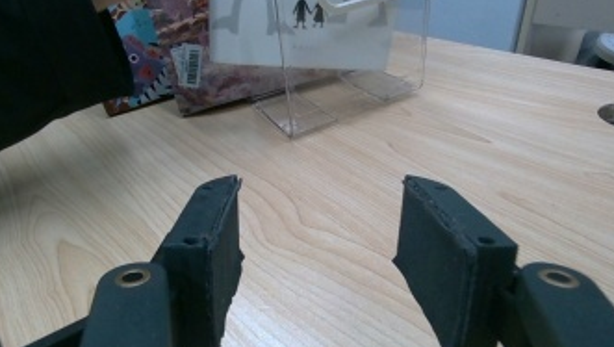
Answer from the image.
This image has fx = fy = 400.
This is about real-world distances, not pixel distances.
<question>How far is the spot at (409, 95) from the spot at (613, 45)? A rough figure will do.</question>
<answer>1.69m</answer>
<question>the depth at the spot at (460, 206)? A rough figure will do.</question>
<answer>0.09m</answer>
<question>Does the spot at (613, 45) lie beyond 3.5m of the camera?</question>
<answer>no</answer>
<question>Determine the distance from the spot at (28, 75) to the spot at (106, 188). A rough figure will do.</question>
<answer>0.09m</answer>
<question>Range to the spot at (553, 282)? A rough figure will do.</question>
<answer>0.07m</answer>
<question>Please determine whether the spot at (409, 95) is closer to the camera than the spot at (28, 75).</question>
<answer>no</answer>
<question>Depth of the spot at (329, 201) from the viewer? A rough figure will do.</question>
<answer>0.27m</answer>
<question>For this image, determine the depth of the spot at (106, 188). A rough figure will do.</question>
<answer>0.30m</answer>
